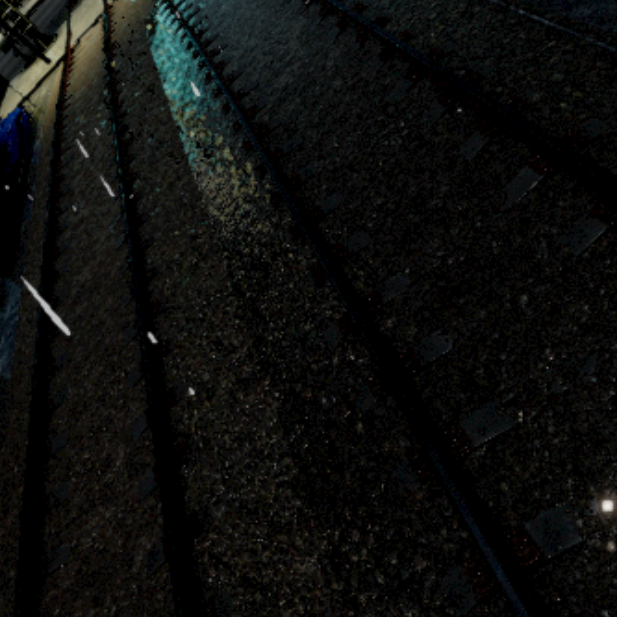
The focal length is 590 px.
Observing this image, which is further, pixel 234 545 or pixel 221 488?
pixel 221 488

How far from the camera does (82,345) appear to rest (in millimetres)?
8330

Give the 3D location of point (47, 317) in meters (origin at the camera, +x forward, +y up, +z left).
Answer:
(9.32, -0.15, 4.25)

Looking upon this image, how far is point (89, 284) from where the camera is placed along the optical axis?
9.19 metres

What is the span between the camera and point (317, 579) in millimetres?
4556

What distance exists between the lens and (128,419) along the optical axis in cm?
677

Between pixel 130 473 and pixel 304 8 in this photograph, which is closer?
pixel 130 473

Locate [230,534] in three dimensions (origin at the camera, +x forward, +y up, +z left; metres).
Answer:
(5.10, -1.87, 0.67)

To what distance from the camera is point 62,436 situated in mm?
7421

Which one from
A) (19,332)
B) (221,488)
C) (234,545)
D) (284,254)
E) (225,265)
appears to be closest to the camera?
(234,545)

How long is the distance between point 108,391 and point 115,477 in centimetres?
126

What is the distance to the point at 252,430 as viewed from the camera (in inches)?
221

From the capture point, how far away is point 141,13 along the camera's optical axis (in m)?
16.6

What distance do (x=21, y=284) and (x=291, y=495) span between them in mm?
8887

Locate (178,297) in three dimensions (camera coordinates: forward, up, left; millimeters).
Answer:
(7398, 145, 1658)

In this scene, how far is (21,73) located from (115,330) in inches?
886

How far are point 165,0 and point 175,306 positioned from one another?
1072 centimetres

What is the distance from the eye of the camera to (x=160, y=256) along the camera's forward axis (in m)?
8.18

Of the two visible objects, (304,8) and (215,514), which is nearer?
(215,514)

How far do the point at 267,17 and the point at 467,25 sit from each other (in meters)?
4.85

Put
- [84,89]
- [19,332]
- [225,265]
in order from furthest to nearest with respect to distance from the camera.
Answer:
1. [84,89]
2. [19,332]
3. [225,265]

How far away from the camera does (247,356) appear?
570cm

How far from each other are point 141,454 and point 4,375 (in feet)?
16.2
